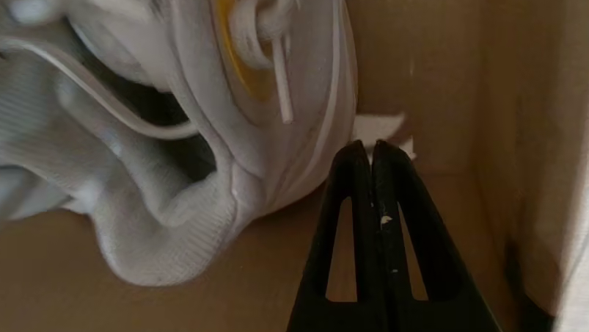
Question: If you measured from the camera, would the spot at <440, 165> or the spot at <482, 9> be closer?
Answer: The spot at <482, 9> is closer to the camera.

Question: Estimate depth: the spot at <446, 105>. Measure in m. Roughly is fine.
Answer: 0.21 meters or so.

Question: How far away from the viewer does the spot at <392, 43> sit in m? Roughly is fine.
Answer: 0.20 meters.

